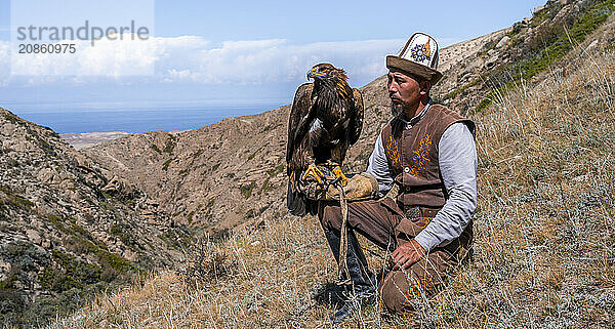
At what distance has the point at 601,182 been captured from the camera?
3582 millimetres

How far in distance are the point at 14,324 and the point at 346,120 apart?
7.42 m

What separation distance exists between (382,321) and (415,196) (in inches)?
35.5

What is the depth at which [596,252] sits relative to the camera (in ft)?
9.00

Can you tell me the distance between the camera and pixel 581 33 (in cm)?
1116

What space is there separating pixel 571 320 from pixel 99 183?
18.4 metres

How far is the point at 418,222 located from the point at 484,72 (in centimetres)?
1625

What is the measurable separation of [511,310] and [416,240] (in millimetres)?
672

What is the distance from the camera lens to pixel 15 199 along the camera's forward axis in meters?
11.9

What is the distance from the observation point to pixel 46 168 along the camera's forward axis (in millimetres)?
14859

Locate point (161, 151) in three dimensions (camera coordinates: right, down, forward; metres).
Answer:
(-12.77, -1.17, 36.94)

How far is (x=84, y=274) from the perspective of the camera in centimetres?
1045

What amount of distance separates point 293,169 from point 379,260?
5.13 feet

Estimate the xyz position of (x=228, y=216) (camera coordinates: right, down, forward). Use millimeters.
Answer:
(-4257, 2802, 22641)

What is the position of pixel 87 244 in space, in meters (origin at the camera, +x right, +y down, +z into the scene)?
(-6.14, 2.23, 11.80)

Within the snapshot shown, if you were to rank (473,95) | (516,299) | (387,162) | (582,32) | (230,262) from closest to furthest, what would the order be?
(516,299) → (387,162) → (230,262) → (582,32) → (473,95)

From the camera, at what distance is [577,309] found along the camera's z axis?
2.33m

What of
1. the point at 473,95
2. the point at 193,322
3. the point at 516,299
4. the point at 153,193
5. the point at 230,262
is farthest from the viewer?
the point at 153,193

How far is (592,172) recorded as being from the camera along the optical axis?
3.93m

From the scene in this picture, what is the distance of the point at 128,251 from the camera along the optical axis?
517 inches

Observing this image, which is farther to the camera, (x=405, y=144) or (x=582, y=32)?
(x=582, y=32)

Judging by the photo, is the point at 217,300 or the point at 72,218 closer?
the point at 217,300
